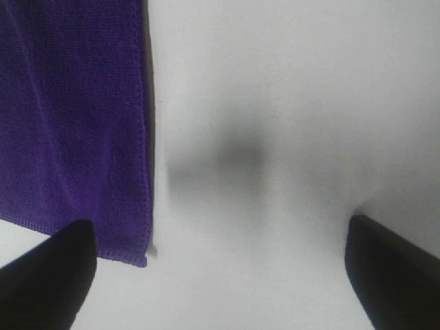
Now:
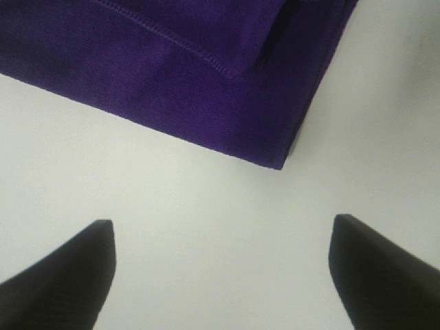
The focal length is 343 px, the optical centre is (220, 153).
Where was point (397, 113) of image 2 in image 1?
out of view
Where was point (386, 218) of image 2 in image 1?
out of view
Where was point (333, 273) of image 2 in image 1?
on the gripper
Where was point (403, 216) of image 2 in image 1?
out of view
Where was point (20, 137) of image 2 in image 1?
out of view
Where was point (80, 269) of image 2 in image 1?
on the gripper
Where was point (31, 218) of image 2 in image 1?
out of view
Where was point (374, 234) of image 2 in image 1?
on the gripper
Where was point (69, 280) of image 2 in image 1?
on the gripper
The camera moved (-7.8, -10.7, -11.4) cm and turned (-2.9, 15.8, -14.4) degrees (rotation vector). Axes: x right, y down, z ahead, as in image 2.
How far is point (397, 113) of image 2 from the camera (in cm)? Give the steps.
In image 1: out of view, so can't triangulate
Estimated depth ≈ 19.3 cm
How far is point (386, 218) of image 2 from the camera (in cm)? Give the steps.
In image 1: out of view, so can't triangulate
Estimated depth ≈ 21.2 cm
